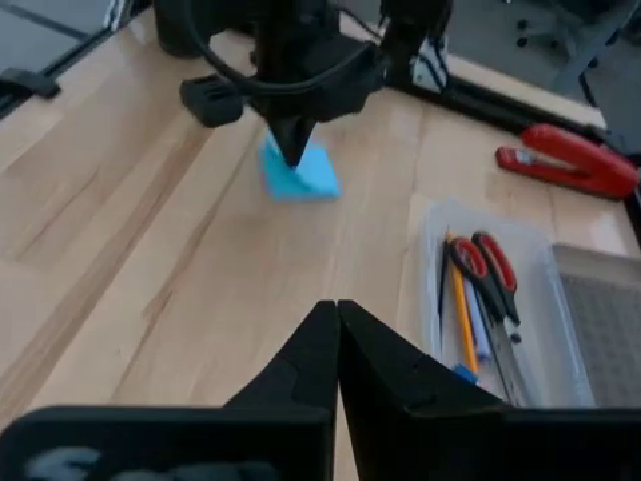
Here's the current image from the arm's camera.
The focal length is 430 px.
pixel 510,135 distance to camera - 25.4 inches
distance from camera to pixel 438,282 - 16.6 inches
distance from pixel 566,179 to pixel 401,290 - 12.9 inches
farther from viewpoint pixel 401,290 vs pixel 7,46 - pixel 7,46
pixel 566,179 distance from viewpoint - 23.1 inches
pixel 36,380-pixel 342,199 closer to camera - pixel 36,380
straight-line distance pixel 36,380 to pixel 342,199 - 12.4 inches
